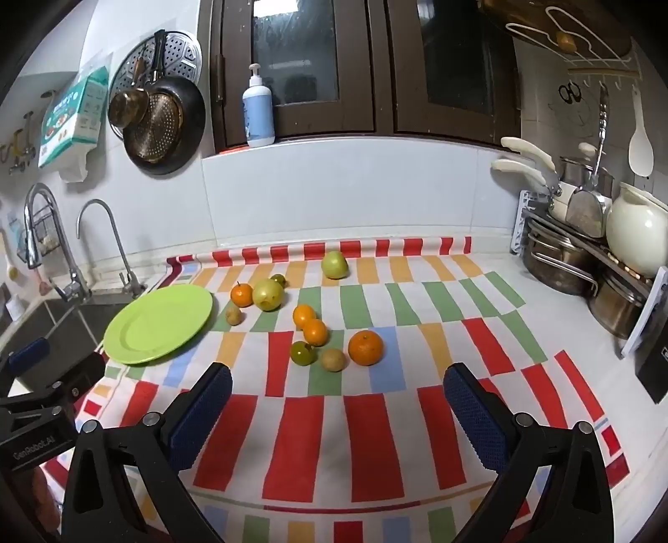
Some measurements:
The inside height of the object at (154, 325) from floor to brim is 0.013 metres.
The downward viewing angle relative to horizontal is 28 deg.
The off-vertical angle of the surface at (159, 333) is 89 deg.
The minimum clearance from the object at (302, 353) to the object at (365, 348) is 0.041 metres.
